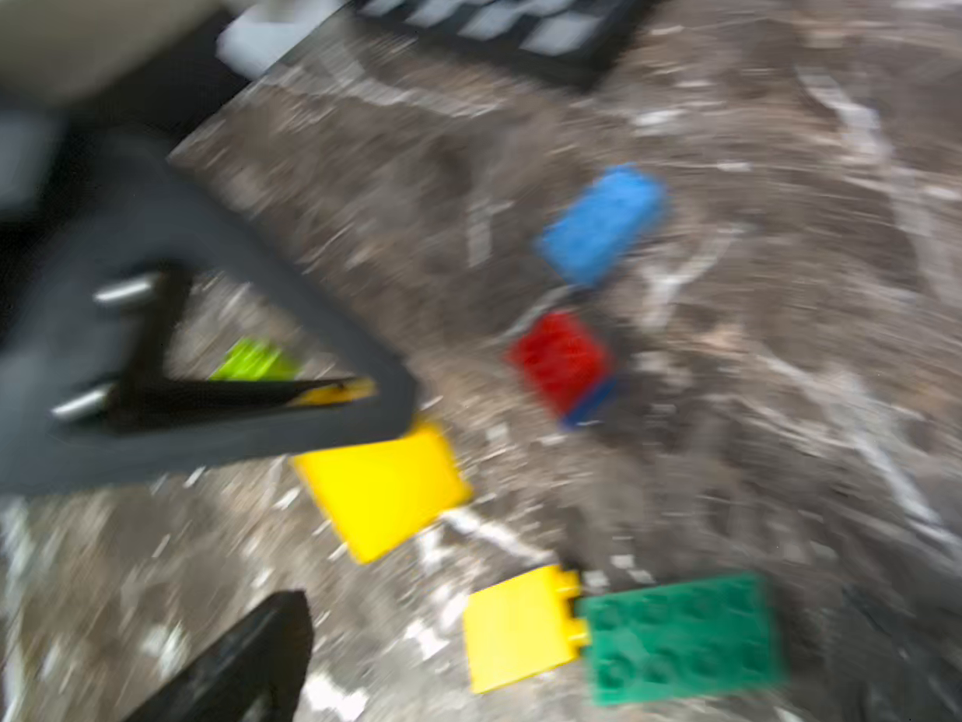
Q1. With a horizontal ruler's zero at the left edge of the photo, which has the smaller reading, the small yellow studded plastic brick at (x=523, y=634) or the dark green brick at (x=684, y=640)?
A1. The small yellow studded plastic brick.

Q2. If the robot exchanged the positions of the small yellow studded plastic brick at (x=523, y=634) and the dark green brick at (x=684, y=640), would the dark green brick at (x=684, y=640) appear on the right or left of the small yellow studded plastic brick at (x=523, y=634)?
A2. Left.

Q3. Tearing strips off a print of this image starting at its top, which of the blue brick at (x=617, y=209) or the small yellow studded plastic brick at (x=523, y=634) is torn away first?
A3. The blue brick.

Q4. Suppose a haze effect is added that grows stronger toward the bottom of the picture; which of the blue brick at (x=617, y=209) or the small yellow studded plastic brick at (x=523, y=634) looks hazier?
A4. The small yellow studded plastic brick.

